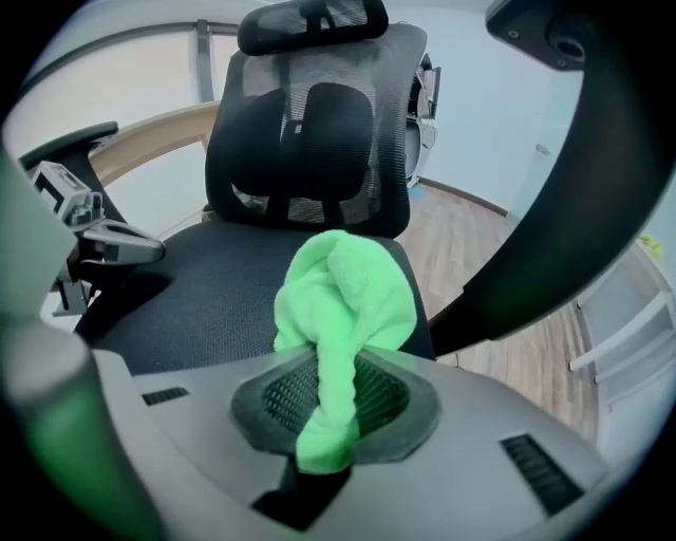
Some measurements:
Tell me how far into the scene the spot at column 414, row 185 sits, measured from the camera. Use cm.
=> 176.8
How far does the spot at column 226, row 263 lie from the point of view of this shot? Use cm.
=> 21.9
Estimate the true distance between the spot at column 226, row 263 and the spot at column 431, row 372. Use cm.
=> 27.4
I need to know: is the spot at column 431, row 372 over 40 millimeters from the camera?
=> Yes.
